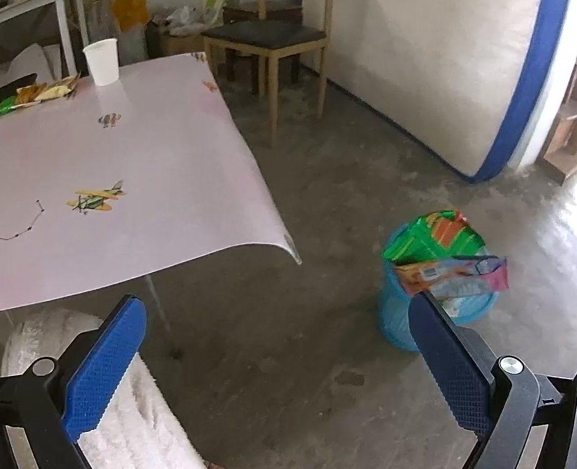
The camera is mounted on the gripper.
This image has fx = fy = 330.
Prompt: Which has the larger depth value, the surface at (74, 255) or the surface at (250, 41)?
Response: the surface at (250, 41)

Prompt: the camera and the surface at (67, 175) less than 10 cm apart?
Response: no

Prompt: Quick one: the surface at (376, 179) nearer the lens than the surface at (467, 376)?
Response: no

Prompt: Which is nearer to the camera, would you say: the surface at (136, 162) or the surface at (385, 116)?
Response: the surface at (136, 162)

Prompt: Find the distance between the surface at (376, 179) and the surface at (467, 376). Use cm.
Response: 105.1 cm

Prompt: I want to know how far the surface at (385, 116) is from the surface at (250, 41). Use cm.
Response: 71.6 cm

